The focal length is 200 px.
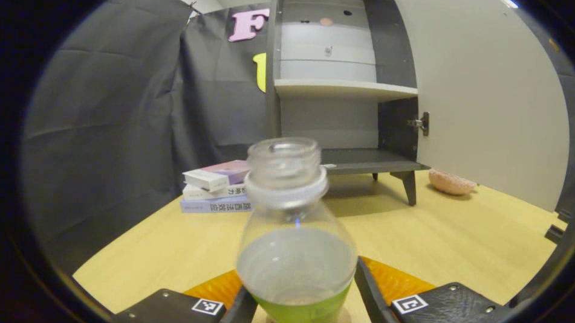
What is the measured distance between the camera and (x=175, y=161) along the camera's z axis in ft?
3.239

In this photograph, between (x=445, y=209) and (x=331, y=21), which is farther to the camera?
(x=331, y=21)

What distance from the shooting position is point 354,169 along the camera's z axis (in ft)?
1.340

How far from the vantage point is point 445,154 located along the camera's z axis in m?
0.299

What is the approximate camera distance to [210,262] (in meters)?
0.291

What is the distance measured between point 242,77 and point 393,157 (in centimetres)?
93.5

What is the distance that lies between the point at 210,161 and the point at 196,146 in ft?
0.427

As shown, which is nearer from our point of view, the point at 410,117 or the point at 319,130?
the point at 410,117

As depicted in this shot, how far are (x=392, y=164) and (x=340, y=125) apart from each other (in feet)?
0.987

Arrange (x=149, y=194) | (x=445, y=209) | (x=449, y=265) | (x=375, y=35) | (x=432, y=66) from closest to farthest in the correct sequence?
(x=449, y=265), (x=432, y=66), (x=445, y=209), (x=375, y=35), (x=149, y=194)

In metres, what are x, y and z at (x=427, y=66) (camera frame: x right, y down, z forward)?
(0.324, -0.258, 0.311)

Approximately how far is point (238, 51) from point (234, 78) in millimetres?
240

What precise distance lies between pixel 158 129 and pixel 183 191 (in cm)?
61.9

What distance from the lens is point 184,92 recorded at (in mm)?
988

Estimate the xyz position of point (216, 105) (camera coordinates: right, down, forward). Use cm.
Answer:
(-40.6, -35.8, 100.2)

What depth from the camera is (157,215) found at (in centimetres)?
46.9

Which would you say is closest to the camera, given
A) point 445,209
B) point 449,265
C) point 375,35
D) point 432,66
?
point 449,265

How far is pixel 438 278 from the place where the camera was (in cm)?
17.9

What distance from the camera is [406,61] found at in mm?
407

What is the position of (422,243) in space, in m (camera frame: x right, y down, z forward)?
(0.270, 0.192, 0.289)

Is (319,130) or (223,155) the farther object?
(223,155)

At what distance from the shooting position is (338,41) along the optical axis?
0.610m

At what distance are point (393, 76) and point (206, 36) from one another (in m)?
1.234
